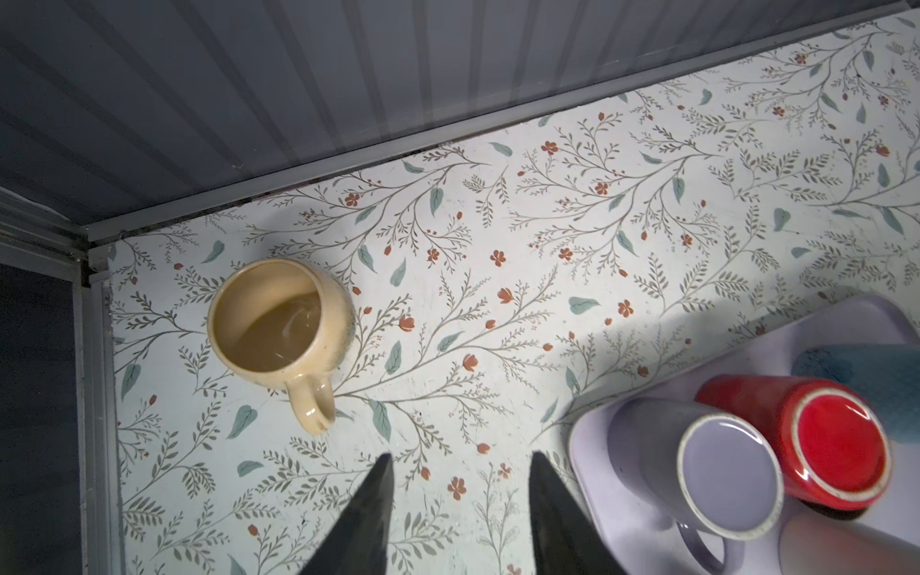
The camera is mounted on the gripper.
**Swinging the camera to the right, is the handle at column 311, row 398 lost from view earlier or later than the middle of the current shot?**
earlier

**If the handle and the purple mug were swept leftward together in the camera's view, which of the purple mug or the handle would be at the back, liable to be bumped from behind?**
the purple mug

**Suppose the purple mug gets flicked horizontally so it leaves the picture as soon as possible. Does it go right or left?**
right

